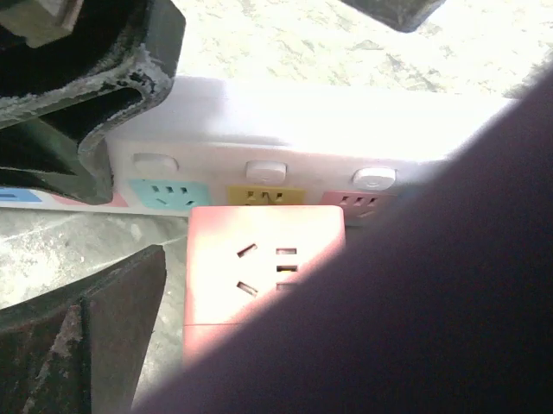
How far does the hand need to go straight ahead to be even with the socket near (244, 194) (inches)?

Around 0.9 in

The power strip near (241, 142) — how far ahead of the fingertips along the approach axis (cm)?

Around 1.7 cm

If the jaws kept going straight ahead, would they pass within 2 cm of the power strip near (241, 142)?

No

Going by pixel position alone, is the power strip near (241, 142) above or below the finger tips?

Above

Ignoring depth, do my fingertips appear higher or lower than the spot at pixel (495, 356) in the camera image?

Higher

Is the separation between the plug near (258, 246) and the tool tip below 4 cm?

Yes

